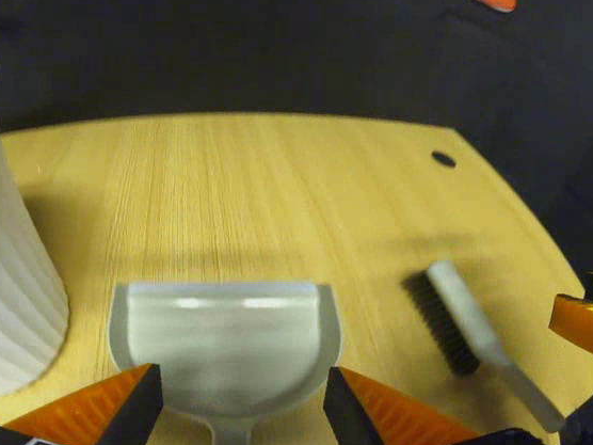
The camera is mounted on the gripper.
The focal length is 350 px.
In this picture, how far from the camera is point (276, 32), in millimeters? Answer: Roughly 408 mm.
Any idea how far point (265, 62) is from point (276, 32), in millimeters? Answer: Around 56 mm.
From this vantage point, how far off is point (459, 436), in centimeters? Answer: It's roughly 7.9 cm from the lens.
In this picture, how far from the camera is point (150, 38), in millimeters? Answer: 364 mm from the camera.
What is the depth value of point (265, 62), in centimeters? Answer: Somewhere near 44.4 cm.
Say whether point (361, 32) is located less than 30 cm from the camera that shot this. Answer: no
